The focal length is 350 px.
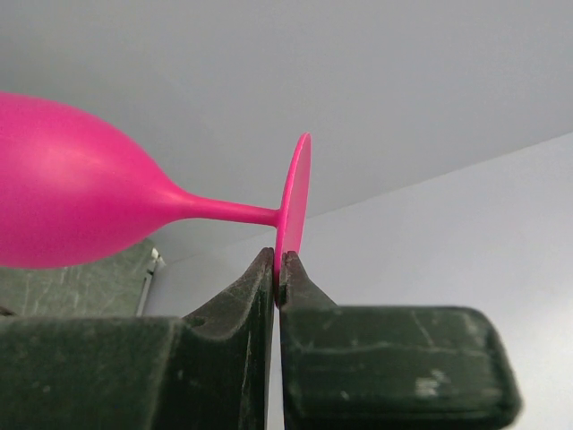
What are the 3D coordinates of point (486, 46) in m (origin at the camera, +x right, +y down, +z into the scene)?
(0.228, -0.196, 0.410)

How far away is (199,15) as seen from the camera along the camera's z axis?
0.39 metres

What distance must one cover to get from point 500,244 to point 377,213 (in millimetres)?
179

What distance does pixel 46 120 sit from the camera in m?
0.14

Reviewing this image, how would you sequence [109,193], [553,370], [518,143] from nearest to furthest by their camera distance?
[109,193] → [553,370] → [518,143]

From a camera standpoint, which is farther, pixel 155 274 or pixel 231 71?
pixel 155 274

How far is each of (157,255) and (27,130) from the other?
0.65m

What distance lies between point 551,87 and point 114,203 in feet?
1.72

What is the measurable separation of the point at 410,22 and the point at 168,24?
273 millimetres

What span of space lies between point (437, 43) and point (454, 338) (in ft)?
1.50

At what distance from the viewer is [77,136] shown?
0.14m

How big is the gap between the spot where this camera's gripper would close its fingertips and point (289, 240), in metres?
0.006

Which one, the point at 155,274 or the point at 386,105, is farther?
the point at 155,274

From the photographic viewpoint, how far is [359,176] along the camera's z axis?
556 mm

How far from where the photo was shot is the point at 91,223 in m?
0.14

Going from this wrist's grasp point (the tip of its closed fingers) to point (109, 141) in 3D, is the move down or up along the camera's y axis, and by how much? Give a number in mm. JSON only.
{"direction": "up", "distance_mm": 47}

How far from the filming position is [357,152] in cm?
52.5

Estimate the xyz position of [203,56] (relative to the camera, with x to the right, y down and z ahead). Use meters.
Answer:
(-0.109, -0.188, 0.424)

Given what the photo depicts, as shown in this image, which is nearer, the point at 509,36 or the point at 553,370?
the point at 553,370

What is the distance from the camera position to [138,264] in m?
0.68

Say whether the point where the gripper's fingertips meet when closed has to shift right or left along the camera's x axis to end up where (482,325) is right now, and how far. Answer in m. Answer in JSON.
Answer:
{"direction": "right", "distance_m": 0.022}

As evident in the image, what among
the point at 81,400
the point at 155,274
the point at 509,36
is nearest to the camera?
the point at 81,400

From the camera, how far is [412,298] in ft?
1.52

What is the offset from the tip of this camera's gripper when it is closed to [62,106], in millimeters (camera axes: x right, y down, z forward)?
(-96, -62, 0)

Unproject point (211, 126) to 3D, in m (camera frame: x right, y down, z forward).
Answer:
(-0.117, -0.122, 0.503)

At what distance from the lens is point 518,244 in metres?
0.43

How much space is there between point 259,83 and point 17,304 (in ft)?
1.46
